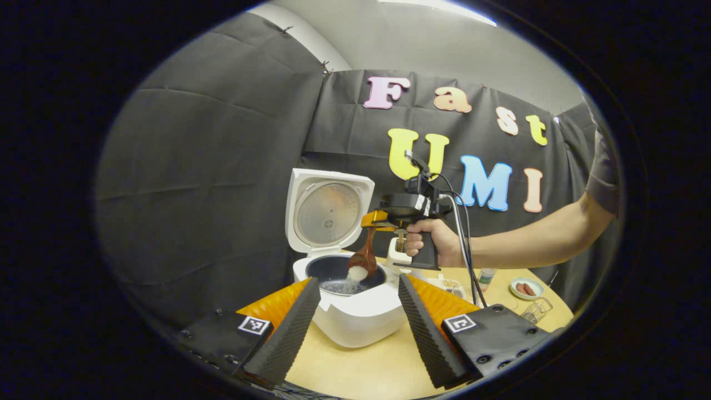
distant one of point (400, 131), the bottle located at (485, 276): point (400, 131)
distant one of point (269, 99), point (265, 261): point (265, 261)
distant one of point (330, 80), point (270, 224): point (330, 80)
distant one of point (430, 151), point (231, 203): point (430, 151)
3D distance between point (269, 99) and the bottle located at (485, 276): 1.329 m
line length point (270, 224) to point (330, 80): 1.224 m
